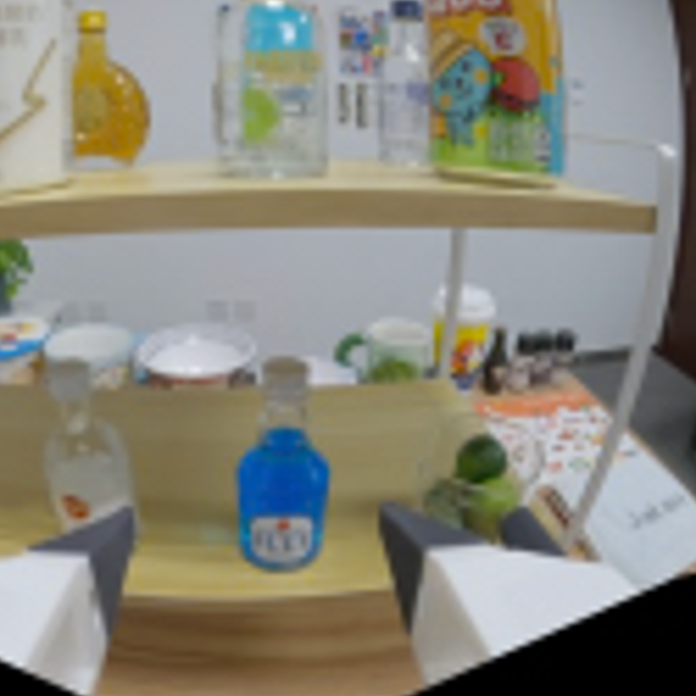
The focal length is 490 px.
<question>What's the distance from my viewpoint to pixel (531, 604)?
A: 15.7 cm B: 7.7 cm C: 32.3 cm</question>
<answer>B</answer>
<question>depth from camera for pixel (492, 398)
A: 459.2 cm B: 244.4 cm C: 130.0 cm D: 69.2 cm</question>
<answer>D</answer>
<question>how far between pixel (609, 286) and pixel (186, 270)
A: 219.4 cm B: 418.0 cm</question>
<answer>A</answer>
<question>Check the photo: how much farther is pixel (186, 270) than pixel (520, 604)?
A: 183.7 cm B: 85.3 cm C: 125.2 cm D: 269.6 cm</question>
<answer>A</answer>
